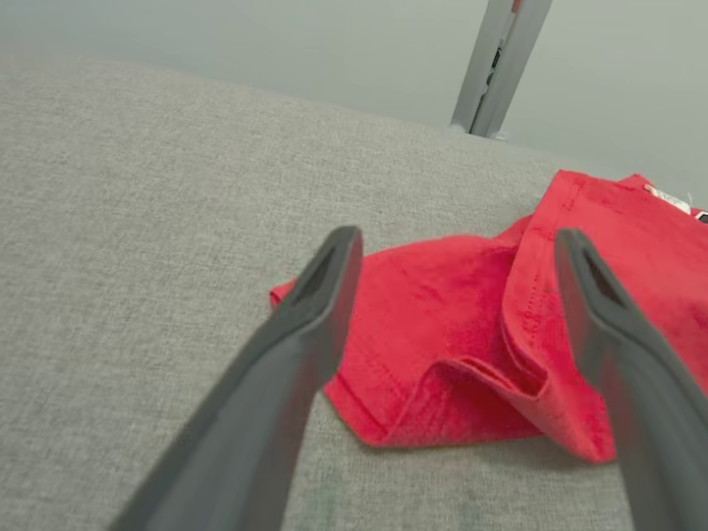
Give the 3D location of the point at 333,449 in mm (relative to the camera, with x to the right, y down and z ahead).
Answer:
(-6, 62, 174)

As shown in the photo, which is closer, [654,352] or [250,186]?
[654,352]

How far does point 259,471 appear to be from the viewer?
0.219ft

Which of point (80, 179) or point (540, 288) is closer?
point (540, 288)

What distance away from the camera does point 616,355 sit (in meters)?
0.071

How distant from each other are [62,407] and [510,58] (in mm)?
613

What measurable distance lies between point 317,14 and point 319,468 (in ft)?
1.823

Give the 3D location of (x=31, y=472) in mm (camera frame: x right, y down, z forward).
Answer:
(-92, 60, 160)

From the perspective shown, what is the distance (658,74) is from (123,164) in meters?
0.675

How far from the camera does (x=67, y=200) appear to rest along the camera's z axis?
239 millimetres

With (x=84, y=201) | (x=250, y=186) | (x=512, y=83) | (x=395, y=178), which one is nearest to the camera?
(x=84, y=201)

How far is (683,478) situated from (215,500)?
0.057 m

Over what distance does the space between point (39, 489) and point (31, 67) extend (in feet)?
0.944

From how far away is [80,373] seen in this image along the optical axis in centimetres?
18.2

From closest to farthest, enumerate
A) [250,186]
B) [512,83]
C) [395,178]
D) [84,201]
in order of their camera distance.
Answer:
[84,201]
[250,186]
[395,178]
[512,83]

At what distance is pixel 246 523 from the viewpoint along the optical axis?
0.064 meters

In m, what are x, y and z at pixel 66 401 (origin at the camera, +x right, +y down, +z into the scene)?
(-0.091, 0.043, 0.175)

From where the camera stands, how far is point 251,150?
0.961ft

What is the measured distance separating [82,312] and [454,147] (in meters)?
0.254

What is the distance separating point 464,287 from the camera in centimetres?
21.2

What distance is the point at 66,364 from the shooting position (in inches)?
7.24

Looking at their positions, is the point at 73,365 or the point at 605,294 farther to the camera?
the point at 73,365

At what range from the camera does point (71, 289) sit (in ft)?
0.674
